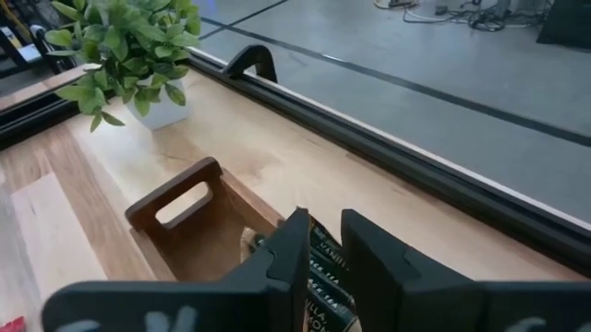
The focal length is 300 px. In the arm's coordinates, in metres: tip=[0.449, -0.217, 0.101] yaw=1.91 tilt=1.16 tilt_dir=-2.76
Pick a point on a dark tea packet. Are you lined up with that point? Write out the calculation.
Dark tea packet: pixel (322, 276)
Spot straight below the gripper: (329, 277)
Error right in the picture ≈ -0.003 m
Error up in the picture ≈ 0.000 m
Picture right, in the arm's axes = (cos(yaw), sin(yaw)) = (cos(1.91), sin(1.91)) = (-0.333, 0.943)
Picture up, in the arm's axes = (-sin(yaw), cos(yaw)) = (-0.943, -0.333)
Move = error right × picture right + error up × picture up = -0.003 × (-0.333, 0.943) + 0.000 × (-0.943, -0.333) = (0.001, -0.003) m
New position = tip + move = (0.449, -0.217) + (0.001, -0.003) = (0.450, -0.220) m
Length of the move = √(0.001² + (-0.003)²) = 0.003 m
Lined up (within 0.02 m)? 0.003 < 0.02, so yes
